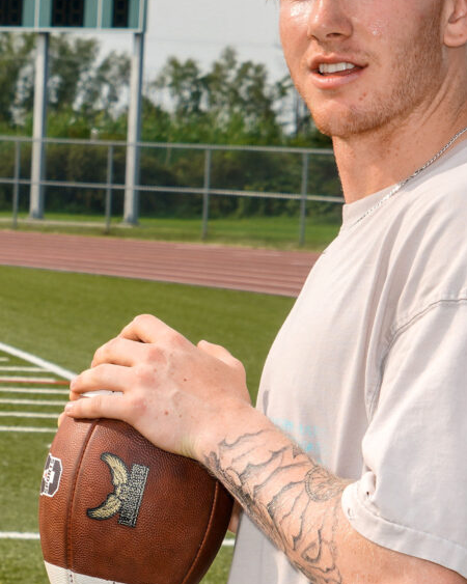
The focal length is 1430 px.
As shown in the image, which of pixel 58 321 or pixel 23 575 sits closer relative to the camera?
pixel 23 575

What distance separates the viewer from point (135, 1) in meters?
34.7

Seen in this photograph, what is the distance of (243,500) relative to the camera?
5.15ft

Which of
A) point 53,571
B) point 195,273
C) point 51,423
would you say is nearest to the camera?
point 53,571

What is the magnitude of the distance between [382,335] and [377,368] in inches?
1.6

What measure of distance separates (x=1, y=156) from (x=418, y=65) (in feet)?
119

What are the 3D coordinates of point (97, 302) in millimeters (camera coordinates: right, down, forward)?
(-1549, 118, 16300)

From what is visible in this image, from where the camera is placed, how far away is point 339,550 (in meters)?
1.42

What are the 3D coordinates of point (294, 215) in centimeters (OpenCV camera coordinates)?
(134, -170, 3172)

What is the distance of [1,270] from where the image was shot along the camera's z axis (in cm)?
2071

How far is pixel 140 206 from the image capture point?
33.2m

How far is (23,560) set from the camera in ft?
18.9

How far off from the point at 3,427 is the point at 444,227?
23.7 ft

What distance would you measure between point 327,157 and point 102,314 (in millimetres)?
16331

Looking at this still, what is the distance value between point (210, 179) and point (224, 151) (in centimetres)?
104

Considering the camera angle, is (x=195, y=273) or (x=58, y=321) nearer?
(x=58, y=321)

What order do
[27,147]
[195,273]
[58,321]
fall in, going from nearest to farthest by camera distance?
1. [58,321]
2. [195,273]
3. [27,147]

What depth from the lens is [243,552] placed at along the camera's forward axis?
1.69m

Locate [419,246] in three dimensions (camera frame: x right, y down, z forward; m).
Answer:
(0.19, -0.05, 1.45)

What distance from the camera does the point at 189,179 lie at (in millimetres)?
34474

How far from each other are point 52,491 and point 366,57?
794 millimetres

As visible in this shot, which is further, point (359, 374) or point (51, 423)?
point (51, 423)

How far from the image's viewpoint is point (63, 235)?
30.4 metres
